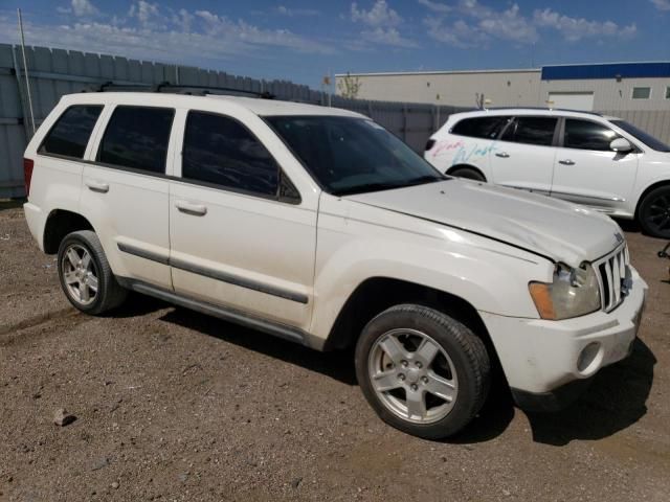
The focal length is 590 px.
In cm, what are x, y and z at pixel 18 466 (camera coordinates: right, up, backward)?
(-155, -106, -287)

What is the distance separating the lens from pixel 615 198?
27.4ft

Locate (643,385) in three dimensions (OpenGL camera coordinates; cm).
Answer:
(198, -87, -379)

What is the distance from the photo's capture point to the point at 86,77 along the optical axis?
10.2 m

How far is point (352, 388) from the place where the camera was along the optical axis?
373 centimetres

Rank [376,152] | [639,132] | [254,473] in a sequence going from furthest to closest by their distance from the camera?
[639,132]
[376,152]
[254,473]

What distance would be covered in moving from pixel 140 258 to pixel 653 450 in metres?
3.37

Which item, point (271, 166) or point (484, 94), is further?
point (484, 94)

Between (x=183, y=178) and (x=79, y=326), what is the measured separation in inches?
64.0

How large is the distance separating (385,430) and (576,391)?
1025 millimetres

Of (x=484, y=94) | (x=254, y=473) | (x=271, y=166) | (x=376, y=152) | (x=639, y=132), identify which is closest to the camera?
(x=254, y=473)

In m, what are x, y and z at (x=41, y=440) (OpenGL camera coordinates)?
(-1.54, -1.00, -3.10)

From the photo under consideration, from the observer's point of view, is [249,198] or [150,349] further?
[150,349]

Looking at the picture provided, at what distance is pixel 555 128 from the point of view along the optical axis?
8734 millimetres

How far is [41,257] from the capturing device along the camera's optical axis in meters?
6.49

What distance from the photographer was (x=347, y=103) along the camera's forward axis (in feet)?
54.3

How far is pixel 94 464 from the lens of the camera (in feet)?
9.50

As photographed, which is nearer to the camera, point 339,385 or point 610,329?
point 610,329

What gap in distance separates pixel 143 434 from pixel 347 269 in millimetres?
1408

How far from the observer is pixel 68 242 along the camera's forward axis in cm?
467

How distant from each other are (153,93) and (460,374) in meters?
2.95

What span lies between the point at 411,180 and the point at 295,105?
1.02m

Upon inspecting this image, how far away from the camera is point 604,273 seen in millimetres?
3072
